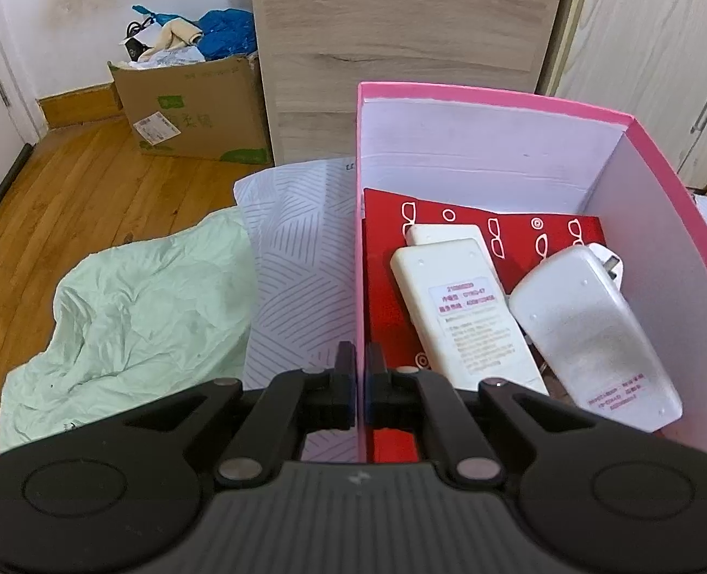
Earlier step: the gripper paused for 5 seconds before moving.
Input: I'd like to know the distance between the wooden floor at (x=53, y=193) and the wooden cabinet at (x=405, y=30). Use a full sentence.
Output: The real-world distance between the wooden floor at (x=53, y=193) and the wooden cabinet at (x=405, y=30) is approximately 0.932 m.
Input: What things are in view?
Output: A gripper, a pink-edged box, white plastic devices, a red printed item, pale green fabric, a patterned white fabric, a cardboard box and a wooden floor.
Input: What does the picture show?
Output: A black gripper is in front of an open pink-edged box holding white plastic devices and a red printed item, with fabric and a cardboard box on the floor behind.
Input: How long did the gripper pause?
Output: 5 seconds
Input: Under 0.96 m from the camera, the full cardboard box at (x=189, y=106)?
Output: Yes
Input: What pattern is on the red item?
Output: It has white outlines of glasses and small circles.
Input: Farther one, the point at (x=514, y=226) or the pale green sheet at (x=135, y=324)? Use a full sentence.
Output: Of the two, the point at (x=514, y=226) and the pale green sheet at (x=135, y=324), the farther is the pale green sheet.
